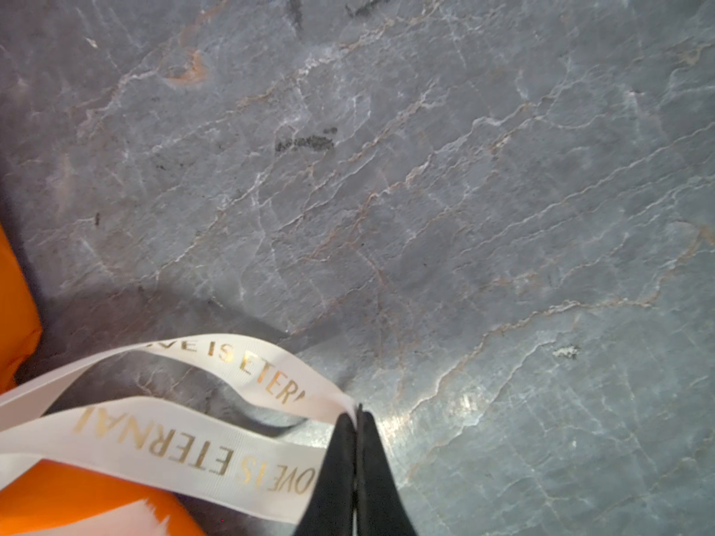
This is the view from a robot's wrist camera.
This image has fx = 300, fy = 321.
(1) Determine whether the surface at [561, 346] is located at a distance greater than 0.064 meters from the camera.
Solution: yes
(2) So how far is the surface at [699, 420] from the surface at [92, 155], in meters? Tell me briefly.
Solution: 0.29 meters or so.
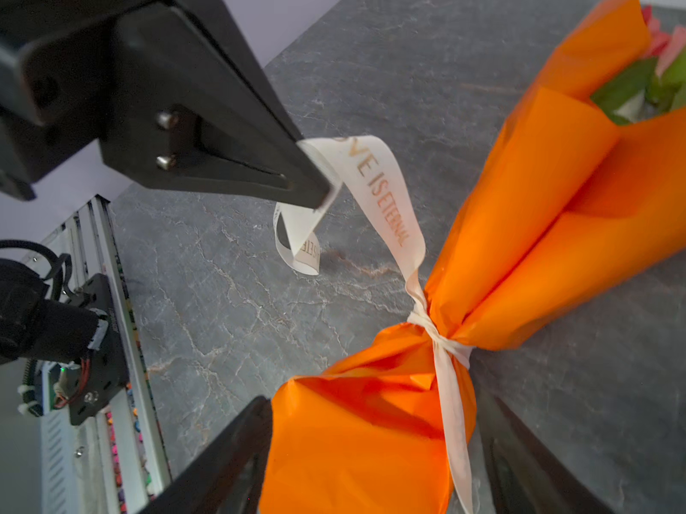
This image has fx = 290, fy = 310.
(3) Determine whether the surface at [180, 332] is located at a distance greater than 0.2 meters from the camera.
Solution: yes
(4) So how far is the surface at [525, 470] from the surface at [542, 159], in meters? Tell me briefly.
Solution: 0.15 meters or so.
